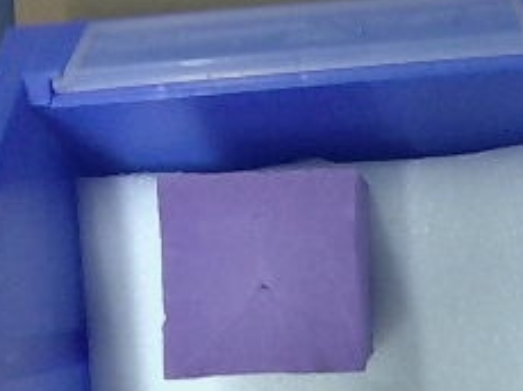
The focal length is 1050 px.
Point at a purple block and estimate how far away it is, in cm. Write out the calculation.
Location: (264, 248)
Opposite edges: (165, 276), (370, 268)
Apparent size = sqrt((370 - 165)^2 + (276 - 268)^2) = 205 px
Actual size ≈ 5.9 cm
Depth = focal length * actual size / apparent size = 1050 * 5.9 / 205 = 30.2 cm
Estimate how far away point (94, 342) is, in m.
0.363
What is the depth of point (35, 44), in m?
0.343
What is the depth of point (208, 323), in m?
0.306
